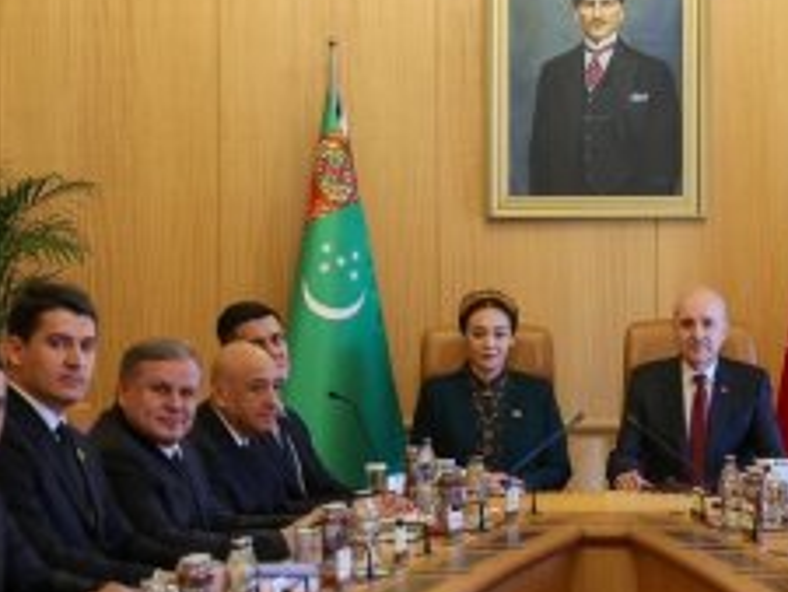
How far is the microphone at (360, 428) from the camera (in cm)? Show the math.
Opposite edges: (330, 390), (369, 464)
Real size across the line of sight ≈ 30.8 cm
Size in pixels = √((369 − 330)² + (464 − 390)²) = 84 px
Focal length ≈ 2410 px
Distance from the camera = focal length × real size ÷ size in pixels = 2410 × 30.8 ÷ 84 = 883.7 cm
